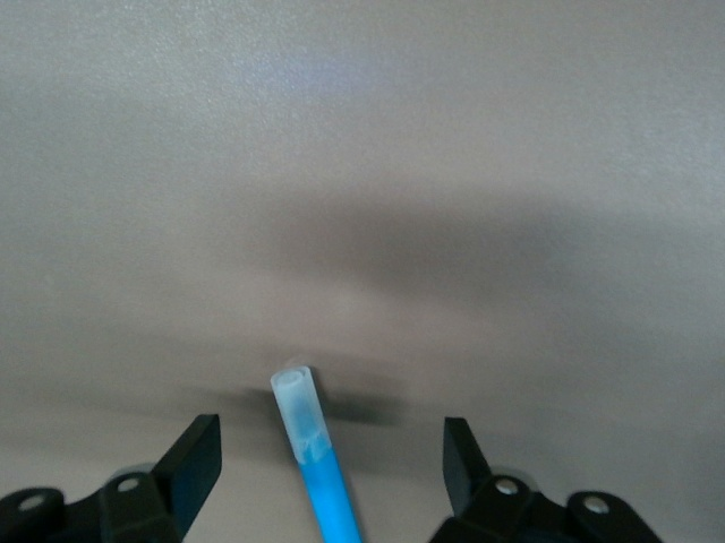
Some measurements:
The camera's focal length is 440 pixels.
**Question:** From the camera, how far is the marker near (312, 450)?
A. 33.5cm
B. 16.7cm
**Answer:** B. 16.7cm

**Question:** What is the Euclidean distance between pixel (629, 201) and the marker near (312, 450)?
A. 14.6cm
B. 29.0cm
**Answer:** A. 14.6cm

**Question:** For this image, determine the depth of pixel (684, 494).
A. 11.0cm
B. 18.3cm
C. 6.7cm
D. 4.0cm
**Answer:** B. 18.3cm

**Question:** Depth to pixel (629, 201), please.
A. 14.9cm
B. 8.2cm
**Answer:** A. 14.9cm

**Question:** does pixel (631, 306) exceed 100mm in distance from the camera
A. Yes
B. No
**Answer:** A. Yes

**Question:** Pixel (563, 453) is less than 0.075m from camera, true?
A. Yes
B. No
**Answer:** B. No

